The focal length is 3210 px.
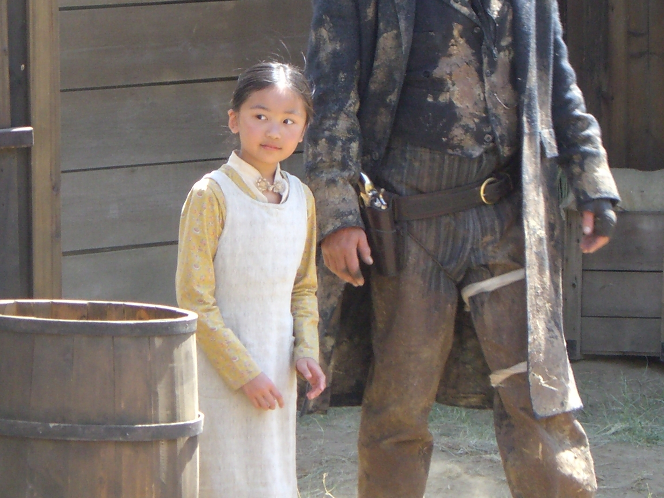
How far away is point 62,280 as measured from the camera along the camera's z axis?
437 inches

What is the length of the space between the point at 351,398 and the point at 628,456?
317cm

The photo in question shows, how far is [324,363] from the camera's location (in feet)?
26.1

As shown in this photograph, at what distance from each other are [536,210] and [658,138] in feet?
22.4

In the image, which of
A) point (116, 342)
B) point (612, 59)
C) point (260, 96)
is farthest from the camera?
point (612, 59)

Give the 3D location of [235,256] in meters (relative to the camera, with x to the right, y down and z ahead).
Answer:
(-0.22, 0.02, 7.24)

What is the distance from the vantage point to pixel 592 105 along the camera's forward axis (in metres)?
14.8

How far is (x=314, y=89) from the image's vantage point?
25.6 feet

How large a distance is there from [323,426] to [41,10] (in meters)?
4.81

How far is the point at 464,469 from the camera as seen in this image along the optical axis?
11121 millimetres

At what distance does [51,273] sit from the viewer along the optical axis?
7810 mm

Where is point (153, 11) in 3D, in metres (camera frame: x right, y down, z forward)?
(-0.70, -0.94, 12.65)

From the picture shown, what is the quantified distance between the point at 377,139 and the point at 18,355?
6.37ft

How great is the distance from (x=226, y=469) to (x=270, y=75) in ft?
2.99

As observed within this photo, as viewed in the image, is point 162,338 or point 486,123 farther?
point 486,123

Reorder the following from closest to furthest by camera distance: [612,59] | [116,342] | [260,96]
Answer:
[116,342] < [260,96] < [612,59]

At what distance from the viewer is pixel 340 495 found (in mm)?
10508

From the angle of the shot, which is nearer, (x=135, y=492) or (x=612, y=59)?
(x=135, y=492)

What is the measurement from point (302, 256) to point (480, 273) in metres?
0.63

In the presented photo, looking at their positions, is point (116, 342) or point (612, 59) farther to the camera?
point (612, 59)

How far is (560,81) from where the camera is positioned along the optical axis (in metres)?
8.28

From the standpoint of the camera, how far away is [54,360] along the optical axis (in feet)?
20.1

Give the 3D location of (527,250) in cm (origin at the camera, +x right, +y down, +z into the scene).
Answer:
(47, 0, 778)
